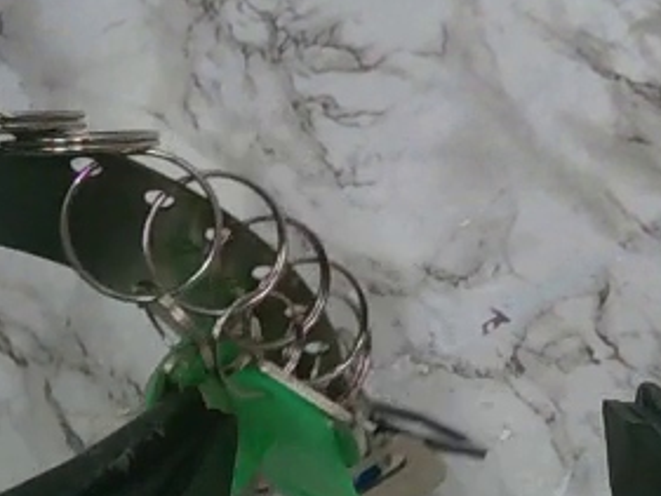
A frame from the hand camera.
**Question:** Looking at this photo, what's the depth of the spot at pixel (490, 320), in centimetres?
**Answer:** about 28.2 centimetres

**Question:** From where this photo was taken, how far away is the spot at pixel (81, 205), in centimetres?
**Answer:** about 13.9 centimetres

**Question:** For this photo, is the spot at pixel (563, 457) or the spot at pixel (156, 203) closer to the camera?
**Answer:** the spot at pixel (156, 203)

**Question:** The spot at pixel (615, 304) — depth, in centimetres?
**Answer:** about 27.6 centimetres

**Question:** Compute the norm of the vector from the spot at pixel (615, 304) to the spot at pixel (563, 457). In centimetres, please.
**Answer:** about 5.3 centimetres

